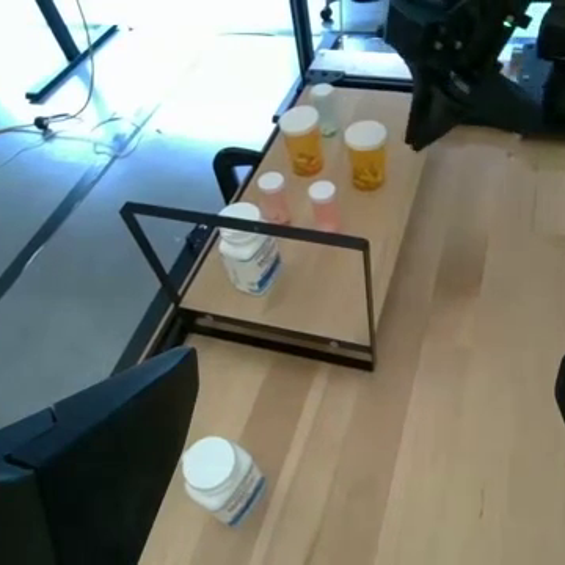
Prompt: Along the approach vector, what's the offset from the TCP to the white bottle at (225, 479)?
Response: 19.5cm

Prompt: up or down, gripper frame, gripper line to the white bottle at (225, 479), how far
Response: down 19.6cm

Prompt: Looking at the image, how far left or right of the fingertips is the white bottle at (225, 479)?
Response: left 8.7cm

